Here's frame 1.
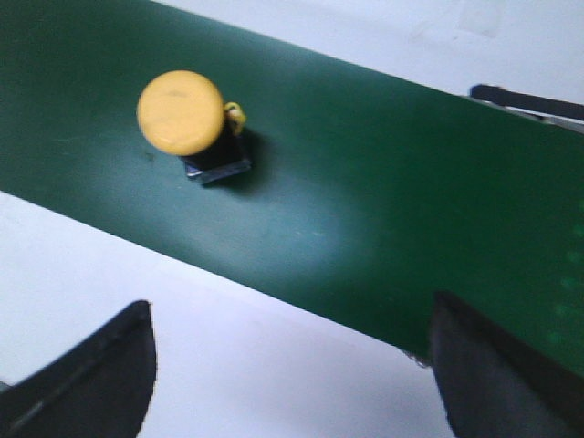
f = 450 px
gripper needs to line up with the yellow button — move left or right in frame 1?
left
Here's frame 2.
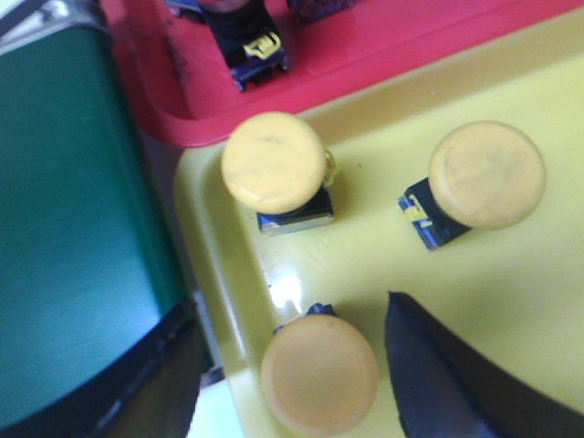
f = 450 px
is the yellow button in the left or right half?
right
